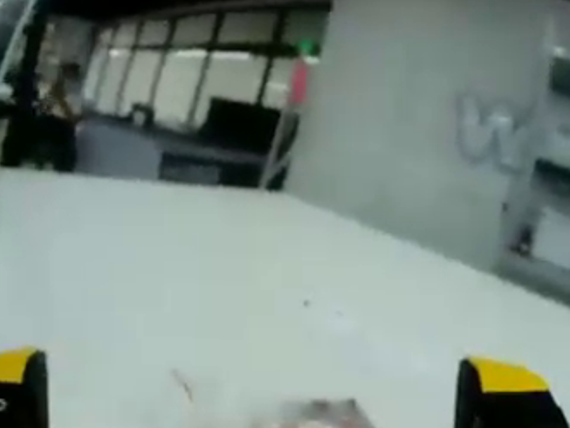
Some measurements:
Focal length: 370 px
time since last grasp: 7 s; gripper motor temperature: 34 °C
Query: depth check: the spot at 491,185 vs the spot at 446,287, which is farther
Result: spot at 491,185
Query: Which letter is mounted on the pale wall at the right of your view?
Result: W
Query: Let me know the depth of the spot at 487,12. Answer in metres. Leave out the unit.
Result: 2.01
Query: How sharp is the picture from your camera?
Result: Blurry and low-resolution
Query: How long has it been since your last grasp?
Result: It has been 7 seconds since my last grasp.
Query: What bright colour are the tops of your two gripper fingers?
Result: Yellow
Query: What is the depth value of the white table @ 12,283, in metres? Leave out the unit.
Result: 0.23
